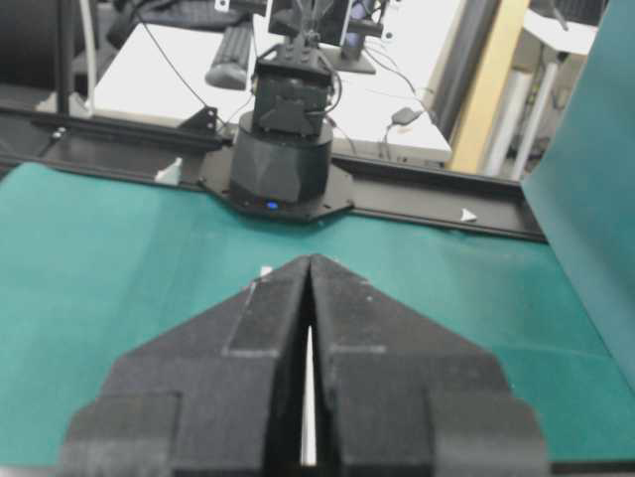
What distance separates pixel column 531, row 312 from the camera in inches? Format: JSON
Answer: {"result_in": 24.7}
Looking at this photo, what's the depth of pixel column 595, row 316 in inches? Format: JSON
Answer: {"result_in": 24.1}
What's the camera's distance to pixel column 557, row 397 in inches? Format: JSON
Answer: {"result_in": 20.7}
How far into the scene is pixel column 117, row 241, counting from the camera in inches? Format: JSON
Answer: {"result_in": 23.8}
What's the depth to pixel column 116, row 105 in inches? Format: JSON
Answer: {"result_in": 37.2}
